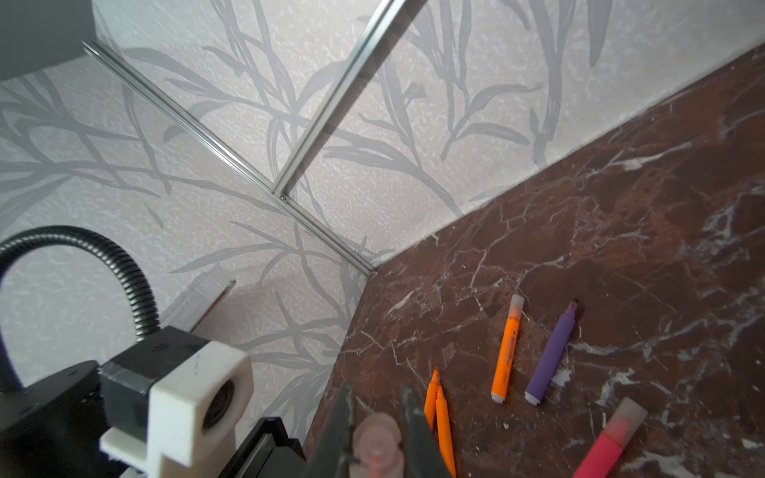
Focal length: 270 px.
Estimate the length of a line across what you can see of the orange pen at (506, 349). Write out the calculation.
Physical size ≈ 13.3 cm
Endpoints: (497, 402), (517, 294)
Apparent size = √((517 - 497)² + (402 - 294)²) = 110 px
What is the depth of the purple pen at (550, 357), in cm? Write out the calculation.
Physical size ≈ 11.8 cm
Endpoints: (530, 402), (576, 302)
Apparent size = √((576 - 530)² + (402 - 302)²) = 110 px
Depth = focal length · physical size / apparent size = 270 · 11.8 / 110 = 29.0 cm
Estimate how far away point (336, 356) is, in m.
0.79
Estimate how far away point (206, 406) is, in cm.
9.9
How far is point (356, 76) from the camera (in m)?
0.55
